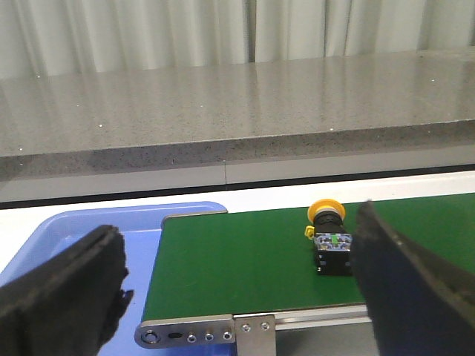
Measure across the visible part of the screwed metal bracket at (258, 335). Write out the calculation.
Physical span ≈ 3.2 cm
Endpoints: (236, 336), (275, 335)
Span in pixels = sqrt((275 - 236)^2 + (336 - 335)^2) = 39 px
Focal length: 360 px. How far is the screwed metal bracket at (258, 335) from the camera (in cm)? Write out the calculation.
Depth = focal length * physical span / span in pixels = 360 * 3.2 / 39 = 29.5 cm
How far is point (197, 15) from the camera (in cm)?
111.8
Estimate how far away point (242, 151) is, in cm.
58.9
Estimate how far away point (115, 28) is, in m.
1.11
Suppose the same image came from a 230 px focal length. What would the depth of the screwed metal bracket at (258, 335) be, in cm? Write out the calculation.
Depth = focal length * physical span / span in pixels = 230 * 3.2 / 39 = 18.9 cm
